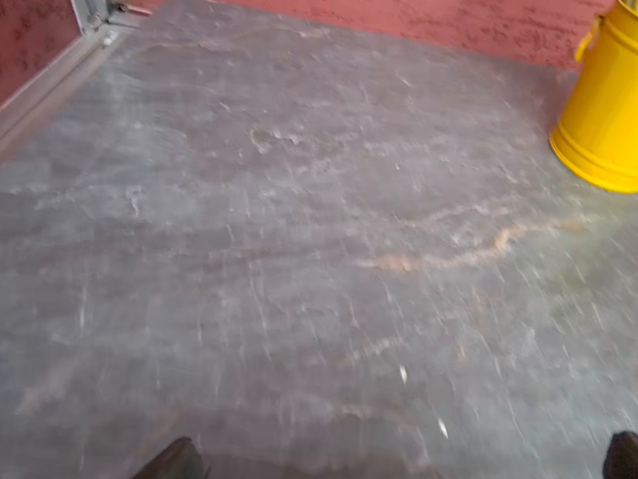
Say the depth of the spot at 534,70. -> It's roughly 41.9 cm from the lens.
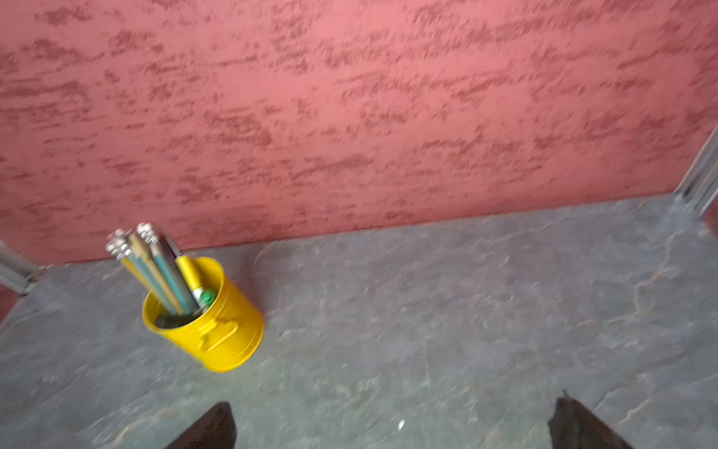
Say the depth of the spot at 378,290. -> It's roughly 48.3 cm from the lens.
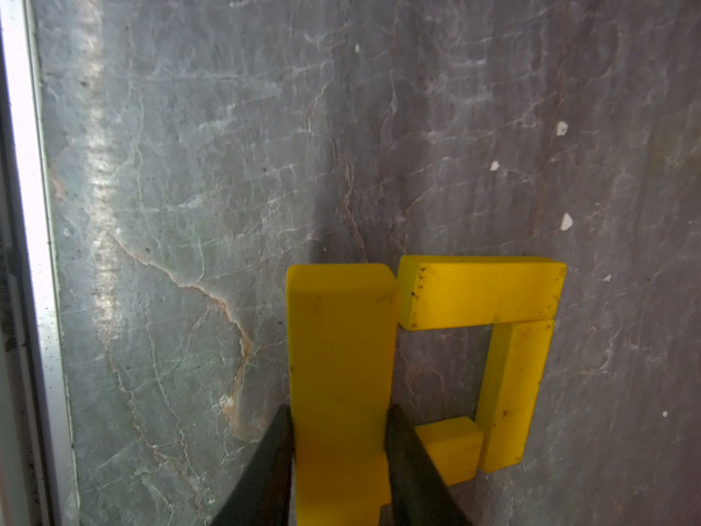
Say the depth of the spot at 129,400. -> It's roughly 11.0 cm from the lens.
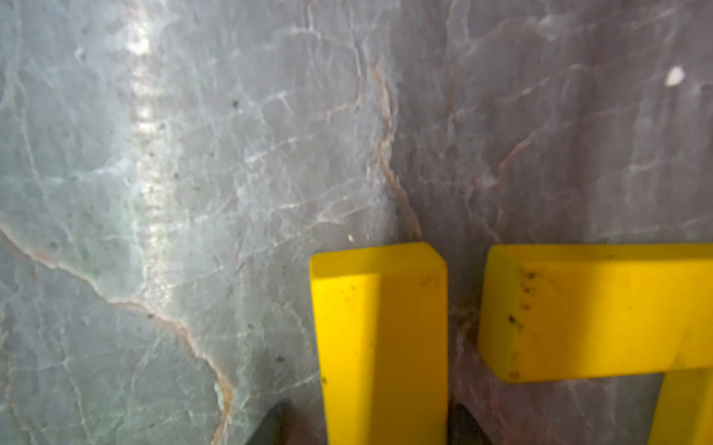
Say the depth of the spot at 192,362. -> It's roughly 8.9 cm from the lens.
